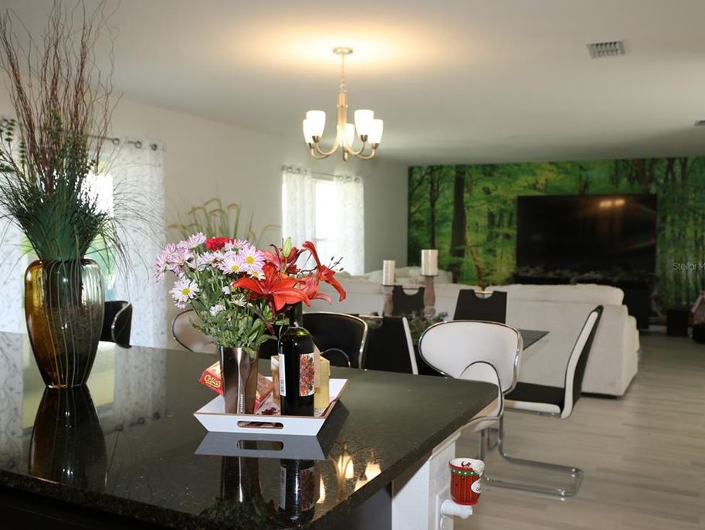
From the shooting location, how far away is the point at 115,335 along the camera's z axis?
3.61m

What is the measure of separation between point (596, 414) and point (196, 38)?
12.1ft

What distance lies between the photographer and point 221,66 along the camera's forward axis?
4.69 meters

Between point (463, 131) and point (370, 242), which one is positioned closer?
point (463, 131)

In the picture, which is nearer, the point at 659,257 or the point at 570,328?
the point at 570,328

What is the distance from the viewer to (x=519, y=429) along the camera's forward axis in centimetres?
466

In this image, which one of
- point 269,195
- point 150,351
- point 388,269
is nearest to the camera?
point 150,351

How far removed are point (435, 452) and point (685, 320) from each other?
845 centimetres

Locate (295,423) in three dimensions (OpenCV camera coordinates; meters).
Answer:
(-0.11, 0.32, 1.40)

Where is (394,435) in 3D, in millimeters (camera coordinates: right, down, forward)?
(86, 344, 1422)

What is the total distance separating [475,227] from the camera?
11.1 meters

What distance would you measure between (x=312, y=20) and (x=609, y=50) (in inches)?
70.6

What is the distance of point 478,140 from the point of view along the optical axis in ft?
26.9

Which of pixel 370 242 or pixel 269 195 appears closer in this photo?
pixel 269 195

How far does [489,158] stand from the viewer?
1021 cm

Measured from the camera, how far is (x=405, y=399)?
5.65 feet

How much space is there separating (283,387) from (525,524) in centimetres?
208

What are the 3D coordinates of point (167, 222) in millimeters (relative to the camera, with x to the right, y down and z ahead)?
(-1691, -391, 6412)

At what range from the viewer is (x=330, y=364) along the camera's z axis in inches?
110

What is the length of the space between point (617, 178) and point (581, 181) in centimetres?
49

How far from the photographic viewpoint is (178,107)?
6.21 meters

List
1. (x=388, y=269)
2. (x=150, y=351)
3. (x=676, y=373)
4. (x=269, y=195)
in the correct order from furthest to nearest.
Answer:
(x=269, y=195) > (x=676, y=373) > (x=388, y=269) > (x=150, y=351)

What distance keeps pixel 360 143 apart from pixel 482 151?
179 cm
